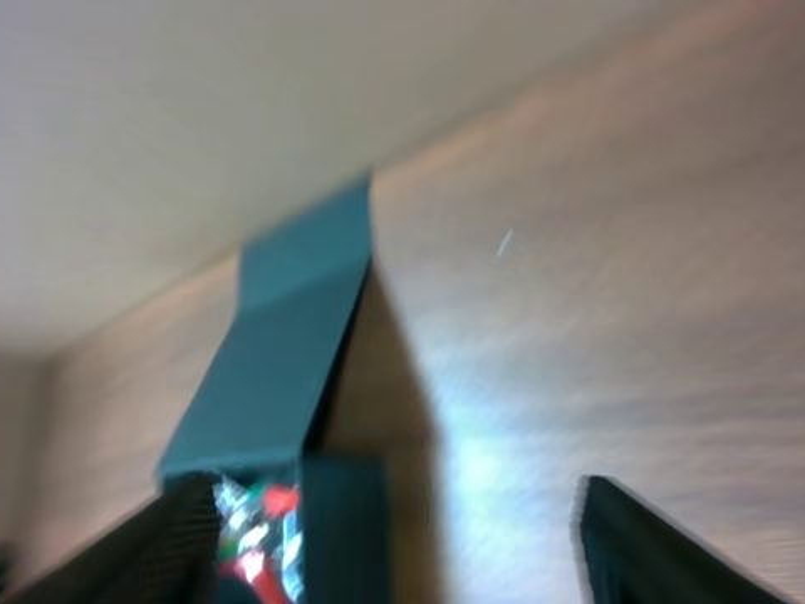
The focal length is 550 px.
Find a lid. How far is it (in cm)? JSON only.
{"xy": [245, 425], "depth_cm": 41.5}
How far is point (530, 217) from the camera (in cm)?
36.6
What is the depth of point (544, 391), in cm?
33.3
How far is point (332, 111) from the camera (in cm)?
40.6
